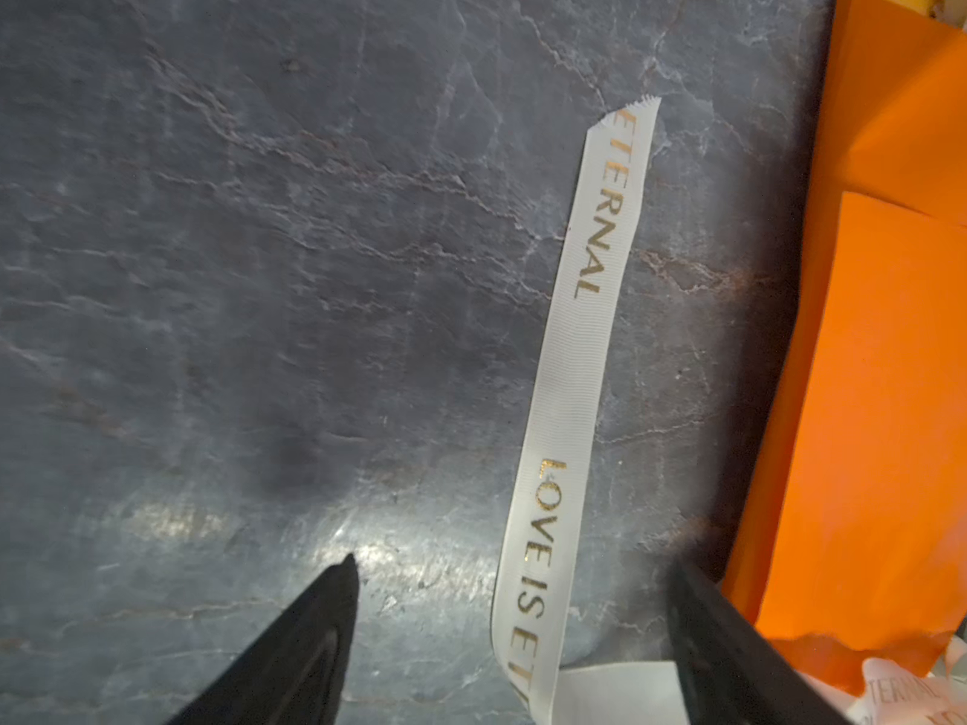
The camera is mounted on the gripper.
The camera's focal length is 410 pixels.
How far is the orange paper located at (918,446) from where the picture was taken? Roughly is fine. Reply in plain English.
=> Roughly 169 millimeters from the viewpoint.
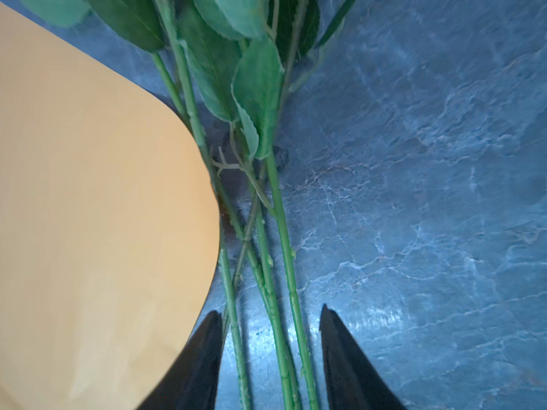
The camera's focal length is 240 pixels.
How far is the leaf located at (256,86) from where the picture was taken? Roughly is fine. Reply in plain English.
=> Roughly 115 millimeters from the viewpoint.
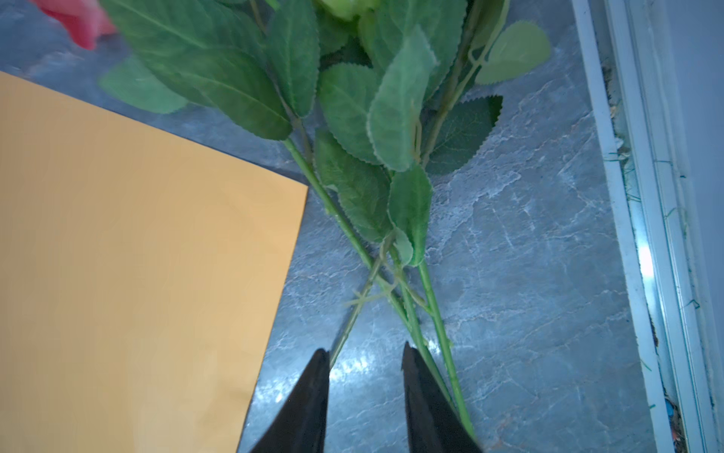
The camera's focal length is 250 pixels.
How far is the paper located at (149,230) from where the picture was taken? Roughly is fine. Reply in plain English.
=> Roughly 159 millimeters from the viewpoint.
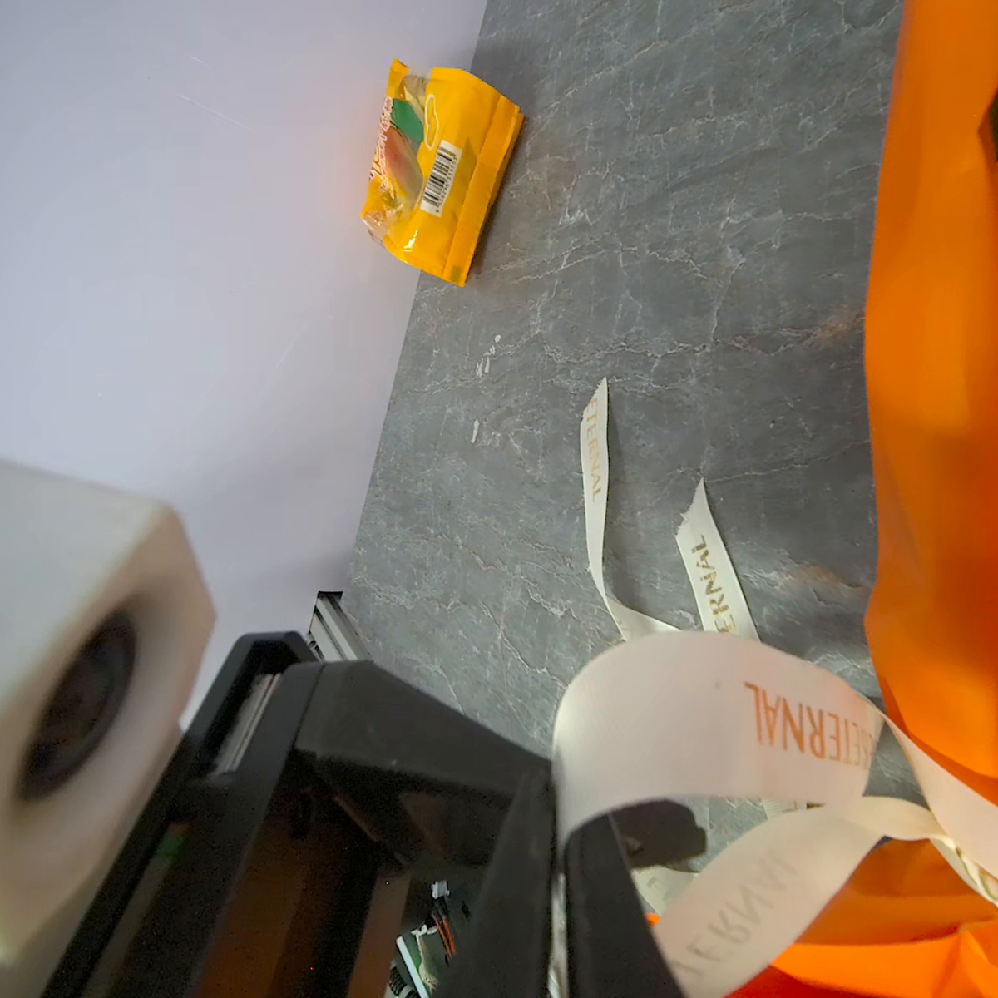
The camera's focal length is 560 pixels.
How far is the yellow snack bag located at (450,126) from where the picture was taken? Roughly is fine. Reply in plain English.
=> Roughly 408 millimeters from the viewpoint.
